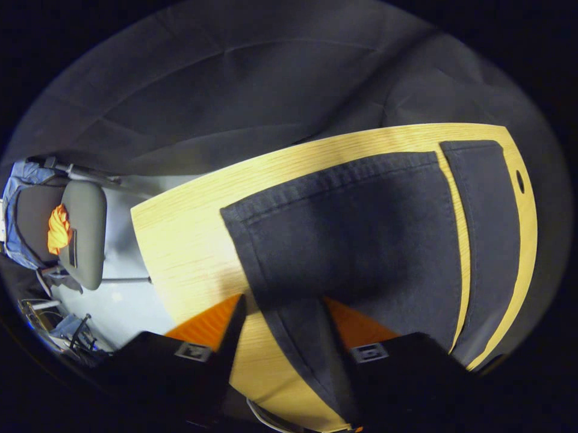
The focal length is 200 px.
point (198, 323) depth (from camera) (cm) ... 8.8
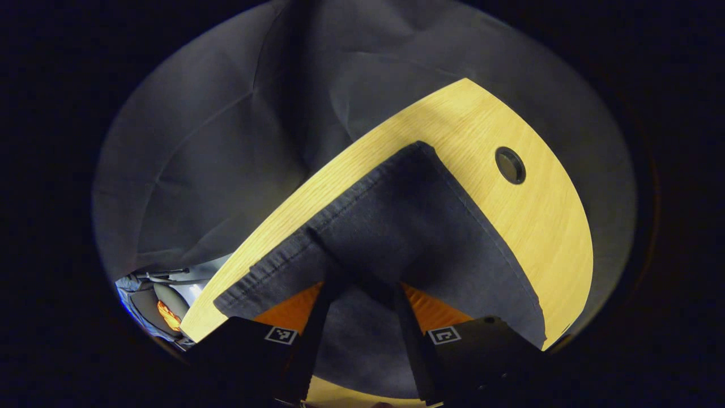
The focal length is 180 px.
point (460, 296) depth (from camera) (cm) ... 16.0
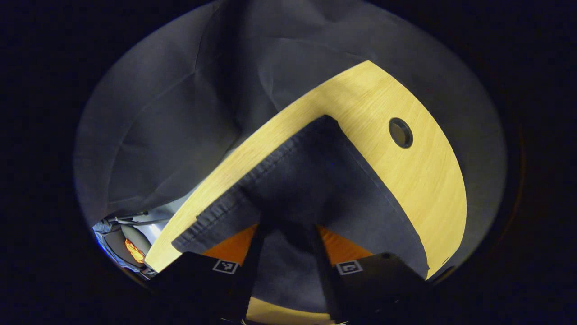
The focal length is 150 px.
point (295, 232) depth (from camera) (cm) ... 14.1
